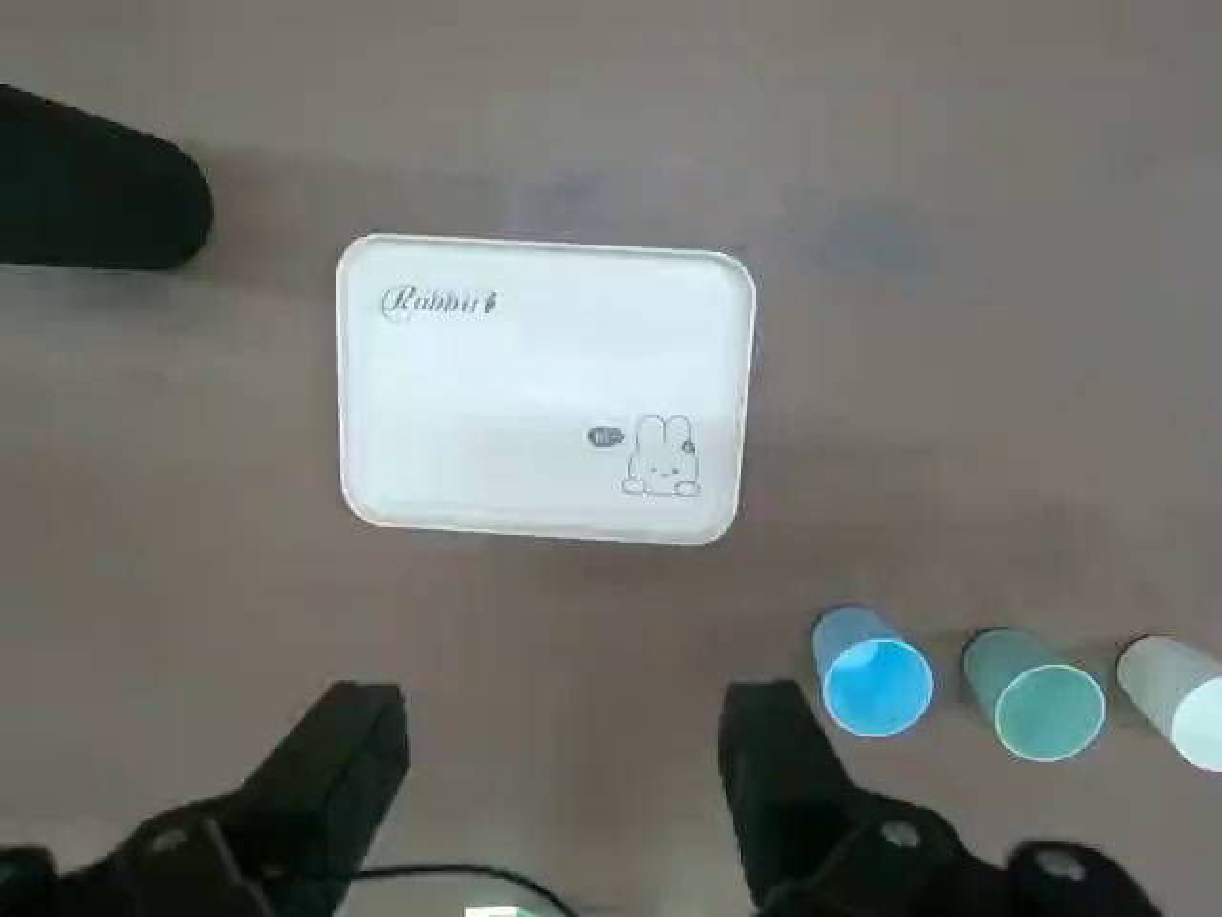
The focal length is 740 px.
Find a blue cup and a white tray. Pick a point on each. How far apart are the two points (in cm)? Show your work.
Blue cup: at (875, 673), depth ≈ 57.7 cm
White tray: at (548, 390), depth ≈ 56.2 cm
Offset in the image plane ≈ 33.6 cm
Depth offset = 57.7 - 56.2 = 1.5 cm
Straight-line distance = √(offset in the image plane² + depth offset²) = √(33.6² + 1.5²) = 33.6 cm
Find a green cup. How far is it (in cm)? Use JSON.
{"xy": [1033, 698], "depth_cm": 55.6}
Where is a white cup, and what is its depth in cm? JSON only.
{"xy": [1173, 698], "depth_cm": 52.2}
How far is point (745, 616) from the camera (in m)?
0.60
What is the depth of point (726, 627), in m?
0.60
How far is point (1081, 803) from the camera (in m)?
0.63
